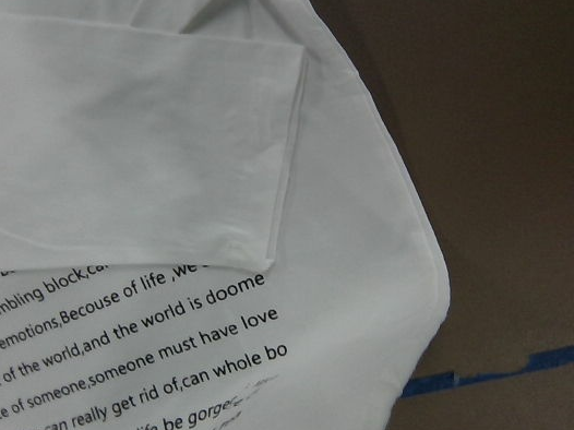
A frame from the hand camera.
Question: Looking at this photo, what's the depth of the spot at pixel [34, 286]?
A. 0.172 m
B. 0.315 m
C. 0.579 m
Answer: B.

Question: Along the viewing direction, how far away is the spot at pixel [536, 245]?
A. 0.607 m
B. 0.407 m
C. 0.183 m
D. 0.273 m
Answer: D.

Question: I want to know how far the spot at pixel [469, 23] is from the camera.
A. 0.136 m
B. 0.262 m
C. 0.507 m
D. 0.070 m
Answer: B.

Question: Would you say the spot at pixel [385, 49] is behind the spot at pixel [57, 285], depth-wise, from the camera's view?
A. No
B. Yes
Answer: A.

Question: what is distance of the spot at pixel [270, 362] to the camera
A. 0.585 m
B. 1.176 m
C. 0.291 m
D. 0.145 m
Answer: C.

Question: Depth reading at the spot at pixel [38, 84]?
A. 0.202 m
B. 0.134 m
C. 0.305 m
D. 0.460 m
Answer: C.

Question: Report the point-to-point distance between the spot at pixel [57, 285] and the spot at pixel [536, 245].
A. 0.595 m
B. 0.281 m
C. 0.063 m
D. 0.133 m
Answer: B.

